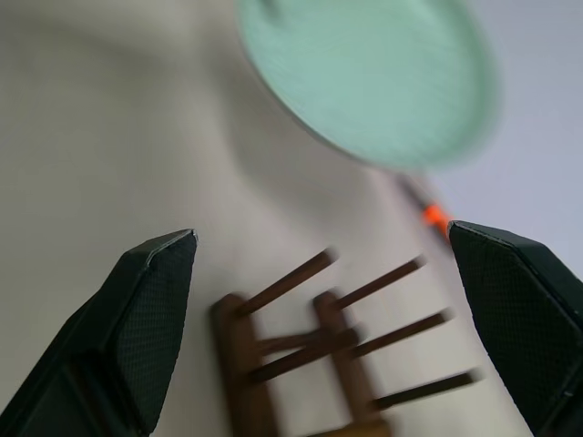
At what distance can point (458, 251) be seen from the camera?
98mm

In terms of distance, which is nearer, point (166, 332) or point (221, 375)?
point (166, 332)

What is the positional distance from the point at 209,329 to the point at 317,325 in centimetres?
9.5

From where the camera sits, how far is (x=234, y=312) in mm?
217

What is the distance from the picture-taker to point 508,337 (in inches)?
2.96

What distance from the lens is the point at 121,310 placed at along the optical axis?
0.201ft

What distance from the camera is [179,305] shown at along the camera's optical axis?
0.090m

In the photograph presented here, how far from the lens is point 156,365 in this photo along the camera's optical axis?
73mm

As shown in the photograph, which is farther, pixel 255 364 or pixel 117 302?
pixel 255 364

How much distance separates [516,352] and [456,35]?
30.3 centimetres

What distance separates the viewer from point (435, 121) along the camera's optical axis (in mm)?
266

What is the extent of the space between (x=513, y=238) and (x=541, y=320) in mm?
20

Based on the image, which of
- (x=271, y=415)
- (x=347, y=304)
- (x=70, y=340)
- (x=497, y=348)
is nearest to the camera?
(x=70, y=340)

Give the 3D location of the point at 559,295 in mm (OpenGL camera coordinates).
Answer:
(48, -13, -62)

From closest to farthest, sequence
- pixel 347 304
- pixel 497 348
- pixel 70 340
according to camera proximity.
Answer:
pixel 70 340 → pixel 497 348 → pixel 347 304

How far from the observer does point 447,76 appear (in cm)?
28.8

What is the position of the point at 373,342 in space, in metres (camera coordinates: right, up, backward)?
(0.064, -0.092, -0.264)

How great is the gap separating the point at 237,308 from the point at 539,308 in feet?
0.578

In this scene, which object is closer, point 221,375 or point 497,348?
point 497,348

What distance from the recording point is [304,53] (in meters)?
0.248

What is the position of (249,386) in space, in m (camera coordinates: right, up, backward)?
(-0.021, -0.093, -0.198)

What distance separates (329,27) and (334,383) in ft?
0.861

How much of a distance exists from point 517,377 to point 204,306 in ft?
0.606
